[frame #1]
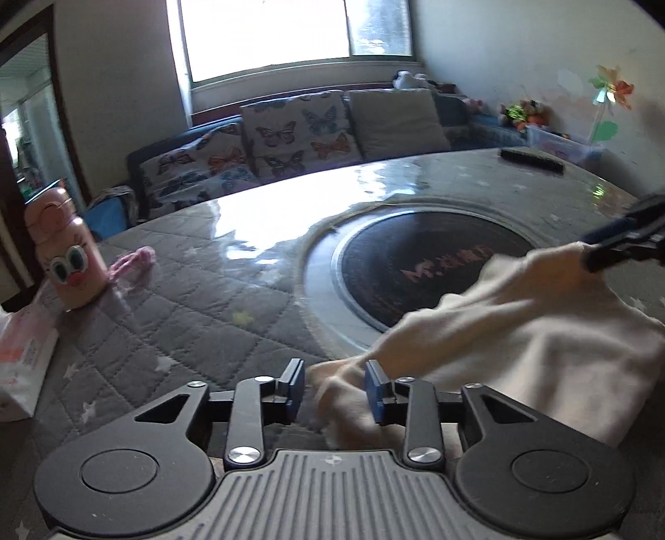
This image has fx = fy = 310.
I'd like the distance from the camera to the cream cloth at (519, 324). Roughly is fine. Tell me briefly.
About 17 cm.

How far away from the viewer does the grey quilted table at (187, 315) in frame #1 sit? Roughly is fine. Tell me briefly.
Looks like 27 cm.

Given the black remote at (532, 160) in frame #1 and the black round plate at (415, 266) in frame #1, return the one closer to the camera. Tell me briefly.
The black round plate is closer.

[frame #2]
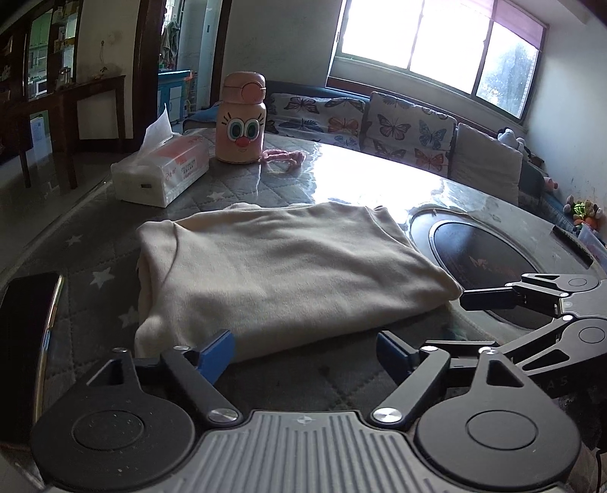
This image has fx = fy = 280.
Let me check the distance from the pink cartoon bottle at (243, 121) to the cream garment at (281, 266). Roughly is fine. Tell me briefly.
28 cm or so.

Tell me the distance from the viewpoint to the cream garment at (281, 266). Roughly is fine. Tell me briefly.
I'd estimate 23 cm.

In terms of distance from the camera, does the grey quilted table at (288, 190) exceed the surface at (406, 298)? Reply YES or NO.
YES.

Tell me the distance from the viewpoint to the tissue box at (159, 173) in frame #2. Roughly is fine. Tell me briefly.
Approximately 28 cm.

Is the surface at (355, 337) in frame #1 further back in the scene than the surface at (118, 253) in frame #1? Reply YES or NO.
NO.

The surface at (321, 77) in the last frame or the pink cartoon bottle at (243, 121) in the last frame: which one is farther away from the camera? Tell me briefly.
It would be the surface at (321, 77) in the last frame.

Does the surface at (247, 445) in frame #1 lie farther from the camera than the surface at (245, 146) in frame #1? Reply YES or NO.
NO.

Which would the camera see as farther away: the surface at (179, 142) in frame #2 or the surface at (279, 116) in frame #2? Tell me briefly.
I'd go with the surface at (279, 116) in frame #2.

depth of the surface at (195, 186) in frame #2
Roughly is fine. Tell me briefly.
Roughly 36 cm.

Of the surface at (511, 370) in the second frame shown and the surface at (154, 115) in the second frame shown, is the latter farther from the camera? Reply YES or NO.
YES.

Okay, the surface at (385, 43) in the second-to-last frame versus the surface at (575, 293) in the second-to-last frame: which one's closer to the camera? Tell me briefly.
Closer: the surface at (575, 293) in the second-to-last frame

